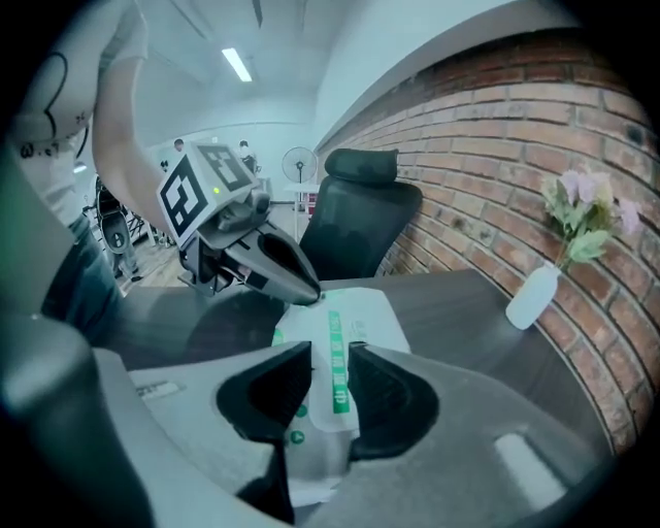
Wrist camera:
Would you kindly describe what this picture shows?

A gripper holds a white package with green markings over a dark table, while a person operates another gripper bearing a marker cube, with an office chair, a brick wall and a vase of flowers nearby.

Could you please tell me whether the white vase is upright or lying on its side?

Upright

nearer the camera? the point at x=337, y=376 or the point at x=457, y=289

the point at x=337, y=376

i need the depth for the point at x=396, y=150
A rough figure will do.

50 centimetres

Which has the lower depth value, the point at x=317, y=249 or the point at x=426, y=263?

the point at x=426, y=263

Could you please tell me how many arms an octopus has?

An octopus has eight arms.

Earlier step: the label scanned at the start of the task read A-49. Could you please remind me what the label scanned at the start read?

A-49

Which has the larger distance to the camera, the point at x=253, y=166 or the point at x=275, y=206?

the point at x=275, y=206

